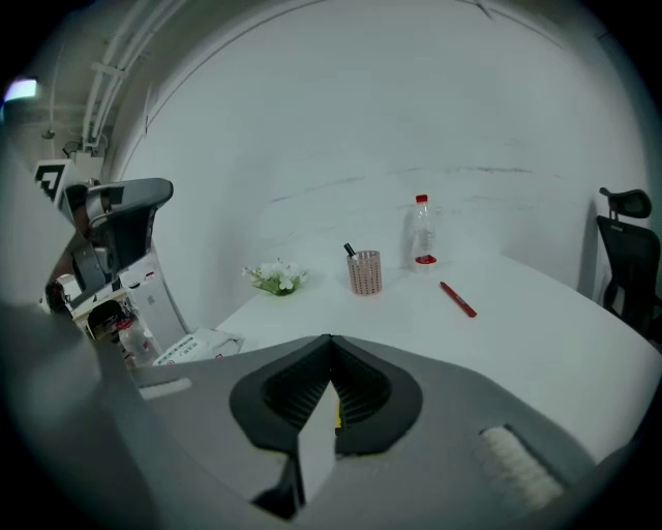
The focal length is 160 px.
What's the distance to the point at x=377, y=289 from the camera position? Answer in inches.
roughly 14.9 inches
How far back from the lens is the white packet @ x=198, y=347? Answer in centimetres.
roughly 19.8 centimetres
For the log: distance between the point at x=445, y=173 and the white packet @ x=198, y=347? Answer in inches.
roughly 28.8 inches
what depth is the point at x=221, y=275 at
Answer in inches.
roughly 27.4 inches
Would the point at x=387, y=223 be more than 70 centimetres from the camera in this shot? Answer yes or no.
no
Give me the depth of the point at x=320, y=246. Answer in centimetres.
roughly 54.0 centimetres
